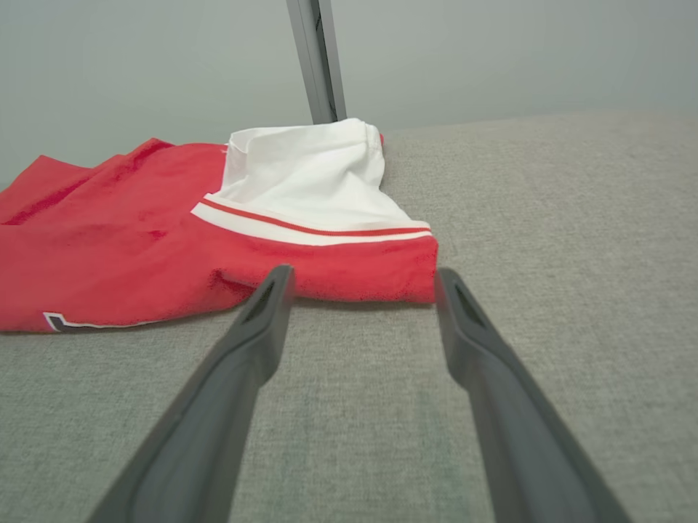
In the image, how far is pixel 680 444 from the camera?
0.376 ft

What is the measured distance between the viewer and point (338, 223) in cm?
18.8

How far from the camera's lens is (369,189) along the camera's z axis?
0.22m

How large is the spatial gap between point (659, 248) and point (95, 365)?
0.974 ft

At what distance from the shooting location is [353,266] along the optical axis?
0.559 ft

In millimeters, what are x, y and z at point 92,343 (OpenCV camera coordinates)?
(-131, 42, 186)

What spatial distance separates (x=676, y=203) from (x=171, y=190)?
1.164 feet

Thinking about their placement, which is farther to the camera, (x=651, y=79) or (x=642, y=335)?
(x=651, y=79)

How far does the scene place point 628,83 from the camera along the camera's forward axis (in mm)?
553

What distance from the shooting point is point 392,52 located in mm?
573

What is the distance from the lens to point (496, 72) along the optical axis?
1.873 ft

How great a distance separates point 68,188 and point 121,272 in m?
0.19

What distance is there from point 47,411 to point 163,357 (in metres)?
0.05

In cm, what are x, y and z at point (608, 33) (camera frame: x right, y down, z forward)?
(40.3, -35.6, 51.5)

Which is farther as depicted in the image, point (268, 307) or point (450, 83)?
point (450, 83)

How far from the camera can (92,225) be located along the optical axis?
24.1cm

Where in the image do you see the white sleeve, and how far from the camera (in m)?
[311, 174], 0.223 m

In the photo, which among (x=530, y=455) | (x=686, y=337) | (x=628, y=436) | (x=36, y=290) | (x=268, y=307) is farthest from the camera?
(x=36, y=290)
